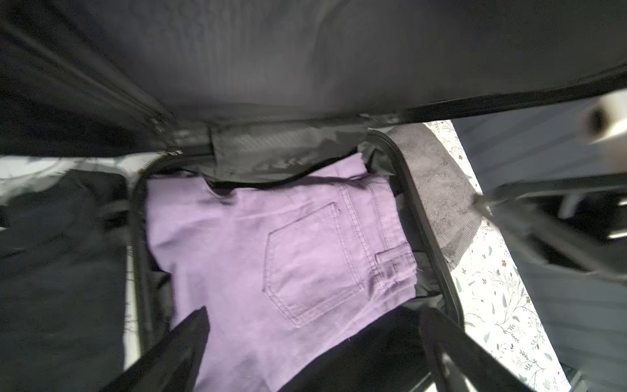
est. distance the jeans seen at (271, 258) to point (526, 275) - 71.0 centimetres
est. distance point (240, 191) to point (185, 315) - 13.9 centimetres
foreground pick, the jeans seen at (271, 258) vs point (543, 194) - Point (543, 194)
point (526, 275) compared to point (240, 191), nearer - Point (240, 191)
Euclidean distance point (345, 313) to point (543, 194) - 24.7 centimetres
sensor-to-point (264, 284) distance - 27.7 centimetres
